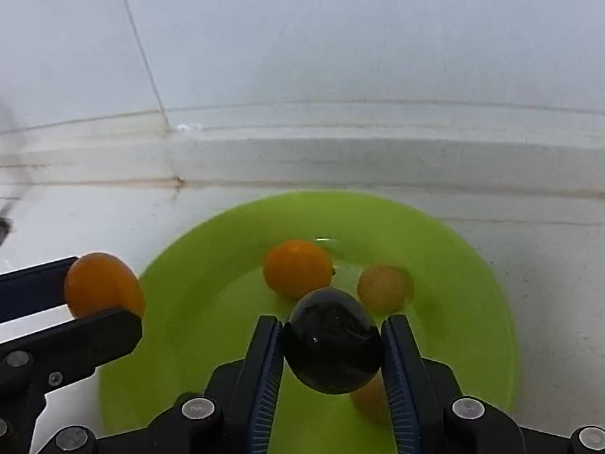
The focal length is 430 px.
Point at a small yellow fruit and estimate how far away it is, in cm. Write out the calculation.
Position in the image: (385, 287)
Edges: (357, 289), (412, 289)
Size in pixels = 412 - 357 = 55 px
True size ~ 2.9 cm
Distance = focal length * true size / size in pixels = 430 * 2.9 / 55 = 22.7 cm
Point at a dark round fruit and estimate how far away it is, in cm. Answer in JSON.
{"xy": [331, 341], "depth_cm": 11.0}
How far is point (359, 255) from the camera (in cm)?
25.6
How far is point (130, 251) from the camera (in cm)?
29.6
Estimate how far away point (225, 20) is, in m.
0.256
